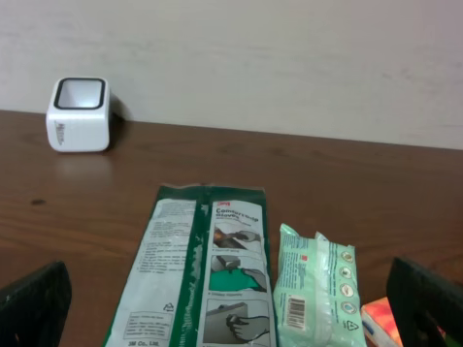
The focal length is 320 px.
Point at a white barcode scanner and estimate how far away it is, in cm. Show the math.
Location: (79, 110)
Edges: (47, 114), (111, 114)
Size in the image = 111 - 47 = 64 px
Actual size ≈ 8.9 cm
Distance from the camera = focal length × actual size / size in the image = 320 × 8.9 / 64 = 44.5 cm
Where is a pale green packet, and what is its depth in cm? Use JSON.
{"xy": [316, 292], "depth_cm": 27.9}
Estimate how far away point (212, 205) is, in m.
0.37
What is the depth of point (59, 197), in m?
0.39
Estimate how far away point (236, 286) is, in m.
0.28
